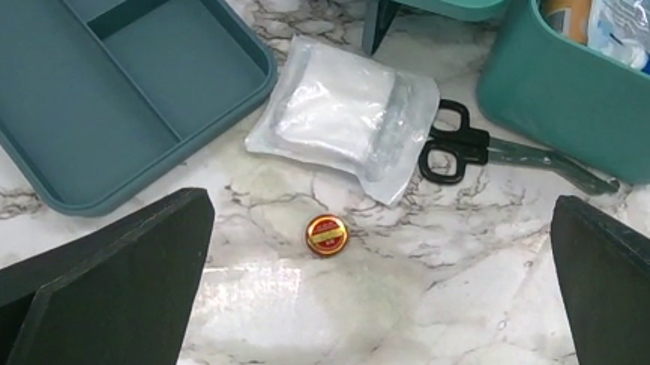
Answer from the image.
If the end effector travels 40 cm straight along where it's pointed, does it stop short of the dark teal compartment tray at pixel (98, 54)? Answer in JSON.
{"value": false}
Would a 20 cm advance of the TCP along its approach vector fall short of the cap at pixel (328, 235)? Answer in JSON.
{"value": false}
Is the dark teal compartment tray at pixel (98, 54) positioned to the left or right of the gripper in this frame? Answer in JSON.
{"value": "left"}
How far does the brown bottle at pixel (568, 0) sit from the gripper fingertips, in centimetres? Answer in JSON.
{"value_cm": 30.3}
